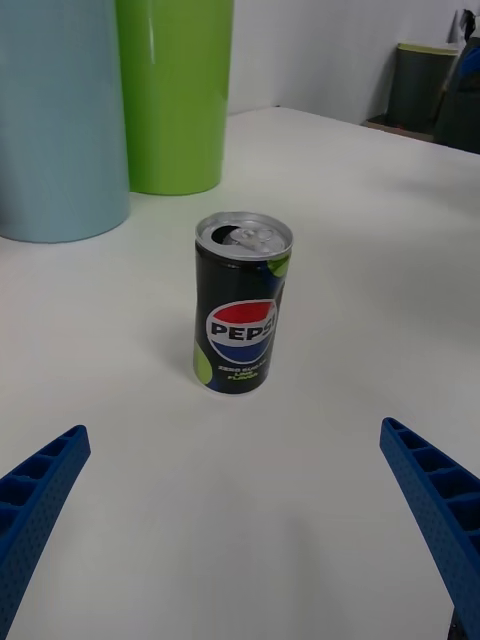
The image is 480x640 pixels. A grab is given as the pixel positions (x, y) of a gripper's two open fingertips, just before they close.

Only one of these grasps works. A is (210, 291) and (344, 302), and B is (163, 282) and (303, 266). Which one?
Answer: B

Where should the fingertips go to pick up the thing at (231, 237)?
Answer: [[177, 274], [304, 284]]

